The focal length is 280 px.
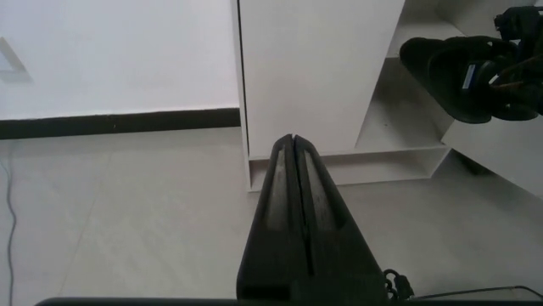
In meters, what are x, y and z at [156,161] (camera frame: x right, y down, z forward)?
(-0.305, 0.013, 0.742)

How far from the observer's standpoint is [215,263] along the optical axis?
0.585 m

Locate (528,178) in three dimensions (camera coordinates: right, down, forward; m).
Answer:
(0.511, 0.043, 0.535)

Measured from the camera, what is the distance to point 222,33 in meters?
0.634

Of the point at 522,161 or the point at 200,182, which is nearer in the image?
the point at 522,161

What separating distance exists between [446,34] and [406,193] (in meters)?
0.379

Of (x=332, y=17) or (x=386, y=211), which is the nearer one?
(x=332, y=17)

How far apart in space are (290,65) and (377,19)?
0.141 meters

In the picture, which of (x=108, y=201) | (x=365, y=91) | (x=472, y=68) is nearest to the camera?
(x=472, y=68)

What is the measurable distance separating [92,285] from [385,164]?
0.744 m

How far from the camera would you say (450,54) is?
38.1 centimetres

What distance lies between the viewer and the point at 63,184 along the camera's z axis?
0.696 m

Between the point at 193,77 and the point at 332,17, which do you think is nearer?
the point at 332,17

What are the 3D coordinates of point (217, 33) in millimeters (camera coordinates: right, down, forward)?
(-120, -282, 633)

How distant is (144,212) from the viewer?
654 millimetres

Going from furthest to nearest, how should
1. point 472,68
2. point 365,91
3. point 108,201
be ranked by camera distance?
point 108,201
point 365,91
point 472,68

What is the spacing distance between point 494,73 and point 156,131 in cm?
77.2

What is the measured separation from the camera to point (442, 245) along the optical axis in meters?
0.622

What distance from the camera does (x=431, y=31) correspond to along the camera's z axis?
571 mm

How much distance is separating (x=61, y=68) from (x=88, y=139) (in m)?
0.207

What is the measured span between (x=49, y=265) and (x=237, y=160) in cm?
46.9

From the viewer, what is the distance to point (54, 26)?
589mm

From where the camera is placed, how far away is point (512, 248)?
2.033ft
